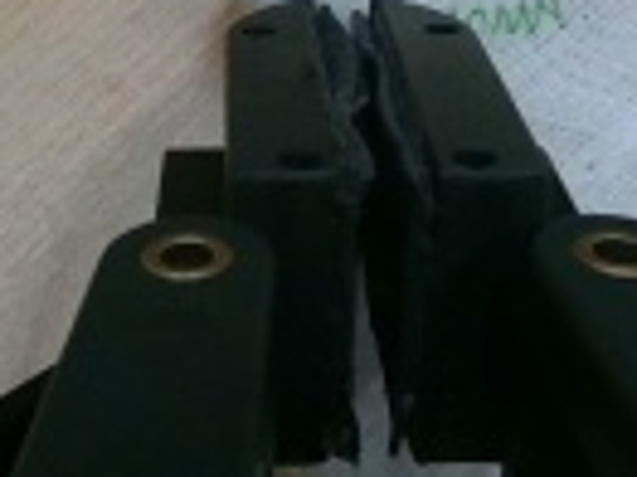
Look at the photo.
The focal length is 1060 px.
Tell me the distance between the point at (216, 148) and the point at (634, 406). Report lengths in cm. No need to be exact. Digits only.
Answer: 5
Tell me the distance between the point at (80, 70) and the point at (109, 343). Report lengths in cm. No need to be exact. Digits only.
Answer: 5
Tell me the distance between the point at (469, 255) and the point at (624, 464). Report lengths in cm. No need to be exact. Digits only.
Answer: 2
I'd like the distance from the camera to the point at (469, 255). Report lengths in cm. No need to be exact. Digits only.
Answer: 8
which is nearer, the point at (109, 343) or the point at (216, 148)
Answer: point at (109, 343)
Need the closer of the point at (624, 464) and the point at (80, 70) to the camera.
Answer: point at (624, 464)
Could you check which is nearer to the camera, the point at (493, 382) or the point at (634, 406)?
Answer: point at (634, 406)
